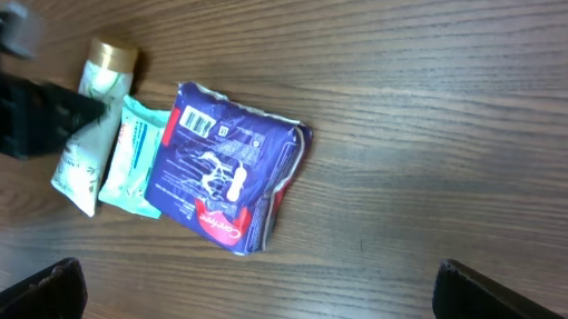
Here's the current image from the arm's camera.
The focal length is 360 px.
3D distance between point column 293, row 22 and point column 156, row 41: 6.4 in
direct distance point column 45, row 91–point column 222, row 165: 6.7 in
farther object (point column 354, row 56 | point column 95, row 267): Point column 95, row 267
